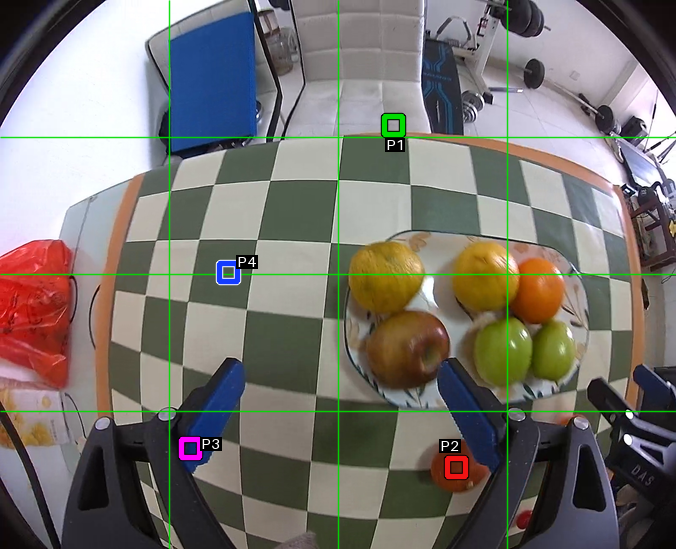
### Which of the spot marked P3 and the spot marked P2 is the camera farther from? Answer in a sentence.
Comparing how far the spot marked P3 and the spot marked P2 are from the camera, the farther is the spot marked P2.

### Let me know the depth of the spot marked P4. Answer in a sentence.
The spot marked P4 lies at roughly 26.5 centimetres from the camera.

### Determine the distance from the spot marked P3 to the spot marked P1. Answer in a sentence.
Going straight from the spot marked P3 to the spot marked P1 covers 78.9 centimetres.

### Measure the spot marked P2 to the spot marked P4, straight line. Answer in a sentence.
Between the spot marked P2 and the spot marked P4, the distance is 29.7 centimetres.

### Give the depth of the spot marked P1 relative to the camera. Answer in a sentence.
Measured from the camera, the spot marked P1 is 62.6 centimetres away.

